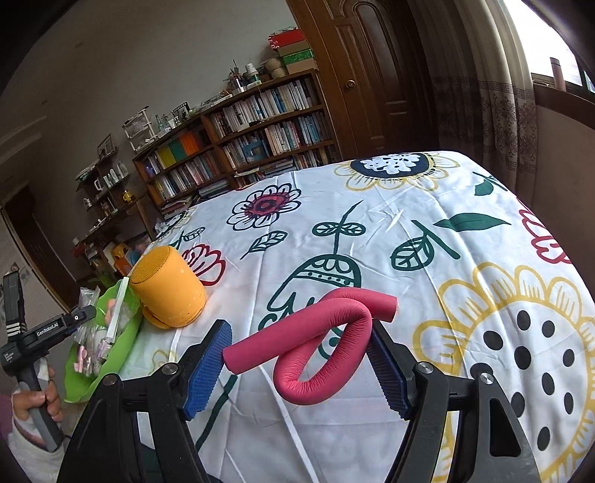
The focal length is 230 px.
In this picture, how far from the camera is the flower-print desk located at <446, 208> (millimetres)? 252
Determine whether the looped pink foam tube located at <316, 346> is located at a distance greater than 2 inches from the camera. Yes
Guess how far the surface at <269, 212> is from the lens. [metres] 0.383
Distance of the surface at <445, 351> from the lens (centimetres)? 13.9
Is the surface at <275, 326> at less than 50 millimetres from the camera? No
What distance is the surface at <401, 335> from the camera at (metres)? 0.164
